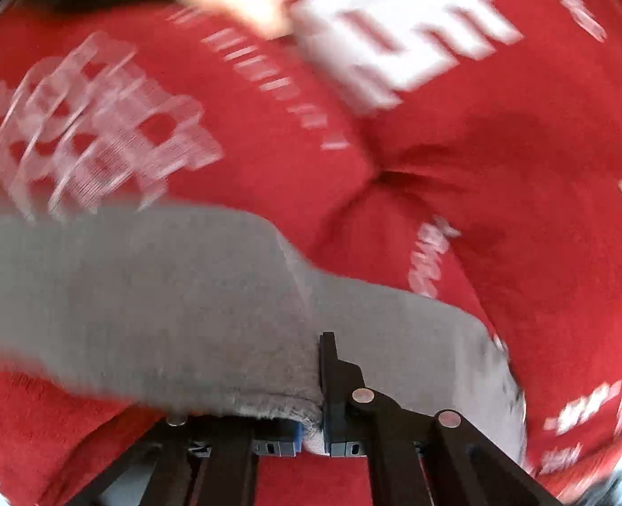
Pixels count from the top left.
What's the depth to pixel (523, 142) (cm)? Roughly is fine. Return JSON. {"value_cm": 22}
What is the depth value of pixel (203, 61) (cm)? Roughly is fine. Return JSON. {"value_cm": 17}
Looking at this photo, what's the depth of pixel (134, 82) (cm)? Roughly is fine. Return JSON. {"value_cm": 13}
